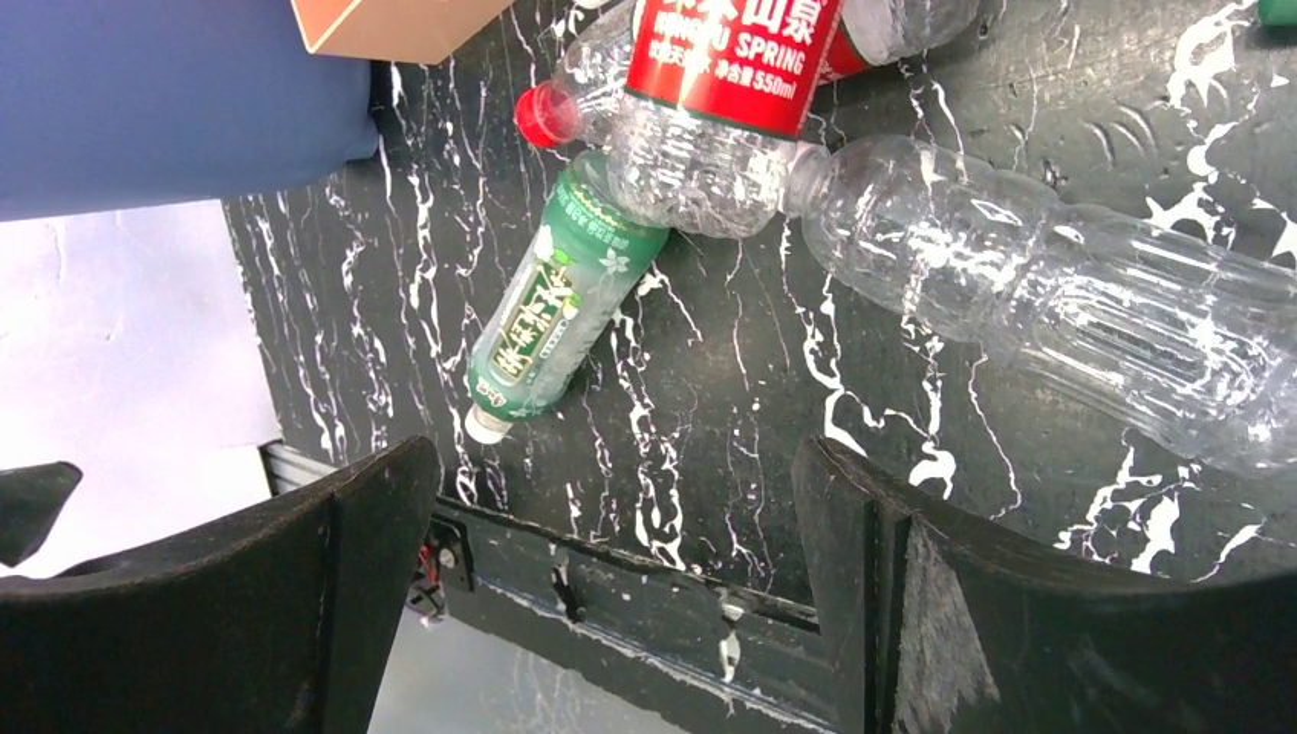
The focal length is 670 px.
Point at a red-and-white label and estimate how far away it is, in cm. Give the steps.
Position in the image: (727, 60)
Opposite edges: (638, 33), (821, 70)
Size in the image = √((821 − 638)² + (70 − 33)²) = 187 px
True size ≈ 5.9 cm
Depth = focal length × true size ÷ size in the image = 670 × 5.9 ÷ 187 = 21.1 cm
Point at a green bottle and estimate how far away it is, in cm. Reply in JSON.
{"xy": [592, 251], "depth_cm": 33.4}
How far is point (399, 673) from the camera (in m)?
0.78
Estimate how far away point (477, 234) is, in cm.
47.9
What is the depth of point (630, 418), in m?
0.43
